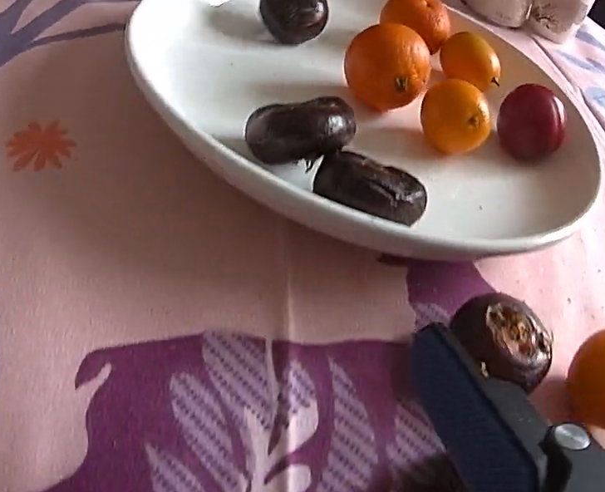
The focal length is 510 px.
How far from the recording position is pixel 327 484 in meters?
0.139

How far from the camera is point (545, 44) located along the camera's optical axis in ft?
1.377

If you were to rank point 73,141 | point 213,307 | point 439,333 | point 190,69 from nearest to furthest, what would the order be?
point 439,333 → point 213,307 → point 73,141 → point 190,69

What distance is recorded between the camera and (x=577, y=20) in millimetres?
412

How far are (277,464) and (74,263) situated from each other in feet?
0.315

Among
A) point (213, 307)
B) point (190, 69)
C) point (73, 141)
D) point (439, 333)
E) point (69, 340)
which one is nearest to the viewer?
point (439, 333)

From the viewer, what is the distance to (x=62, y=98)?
21.9 centimetres

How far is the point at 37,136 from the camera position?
19.9cm

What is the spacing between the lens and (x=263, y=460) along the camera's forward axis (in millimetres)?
139

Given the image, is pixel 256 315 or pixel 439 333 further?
pixel 256 315

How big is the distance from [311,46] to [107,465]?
253 millimetres

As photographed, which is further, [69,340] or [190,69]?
[190,69]

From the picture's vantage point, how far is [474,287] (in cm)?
20.3

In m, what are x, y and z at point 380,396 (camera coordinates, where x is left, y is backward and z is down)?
(-0.027, -0.162, 0.049)

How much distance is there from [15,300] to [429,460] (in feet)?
0.473

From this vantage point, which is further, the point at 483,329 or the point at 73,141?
the point at 73,141

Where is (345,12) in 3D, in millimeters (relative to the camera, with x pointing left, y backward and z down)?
(-34, -323, -156)

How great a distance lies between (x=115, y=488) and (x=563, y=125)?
10.22 inches

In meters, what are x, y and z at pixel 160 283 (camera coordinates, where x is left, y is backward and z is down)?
(0.048, -0.169, 0.013)

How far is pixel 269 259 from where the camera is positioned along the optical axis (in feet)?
0.613

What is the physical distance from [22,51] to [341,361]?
233mm

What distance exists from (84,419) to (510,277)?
0.175 metres

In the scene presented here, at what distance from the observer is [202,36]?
259 mm
